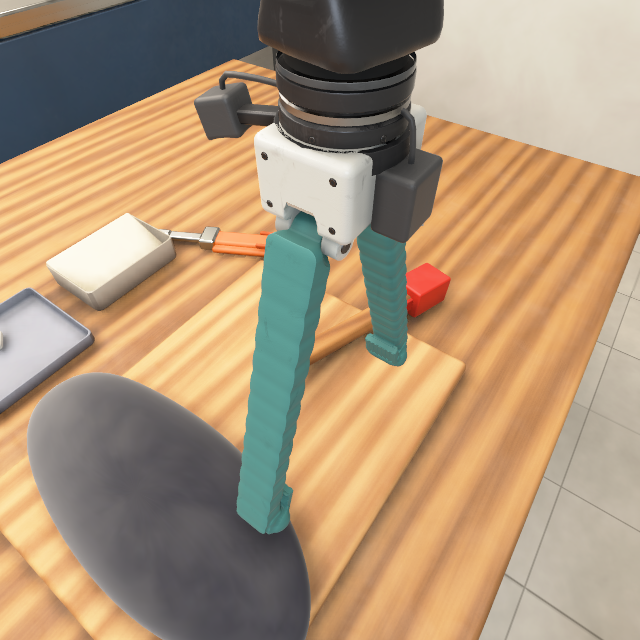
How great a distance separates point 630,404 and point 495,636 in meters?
0.839

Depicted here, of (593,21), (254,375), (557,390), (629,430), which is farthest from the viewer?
(593,21)

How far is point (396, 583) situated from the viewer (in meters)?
0.463

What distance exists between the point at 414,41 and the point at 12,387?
67.3 centimetres

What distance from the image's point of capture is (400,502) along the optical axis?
1.694 feet

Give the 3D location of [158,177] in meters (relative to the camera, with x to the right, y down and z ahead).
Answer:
(-0.353, -0.312, 0.971)

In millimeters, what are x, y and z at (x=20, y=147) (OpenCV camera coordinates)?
(-901, -519, 1336)

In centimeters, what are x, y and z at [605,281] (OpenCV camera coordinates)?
(48.4, -6.5, 75.2)

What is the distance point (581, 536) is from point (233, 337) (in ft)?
3.603

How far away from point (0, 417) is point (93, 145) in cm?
73.3

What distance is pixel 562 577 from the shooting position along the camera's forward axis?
3.601 feet

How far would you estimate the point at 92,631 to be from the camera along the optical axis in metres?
0.418

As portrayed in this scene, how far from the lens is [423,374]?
1.980 feet

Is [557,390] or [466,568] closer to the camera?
[466,568]

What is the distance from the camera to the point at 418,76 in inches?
84.62

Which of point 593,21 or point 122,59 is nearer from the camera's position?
point 122,59

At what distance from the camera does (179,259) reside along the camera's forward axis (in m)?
0.795

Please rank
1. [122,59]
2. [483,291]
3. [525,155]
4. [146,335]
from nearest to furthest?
1. [146,335]
2. [483,291]
3. [525,155]
4. [122,59]

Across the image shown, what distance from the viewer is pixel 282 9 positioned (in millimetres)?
168

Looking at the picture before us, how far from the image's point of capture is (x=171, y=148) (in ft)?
3.452

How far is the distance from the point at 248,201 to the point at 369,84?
0.764 m

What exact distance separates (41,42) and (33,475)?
1313mm

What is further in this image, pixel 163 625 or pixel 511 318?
pixel 511 318
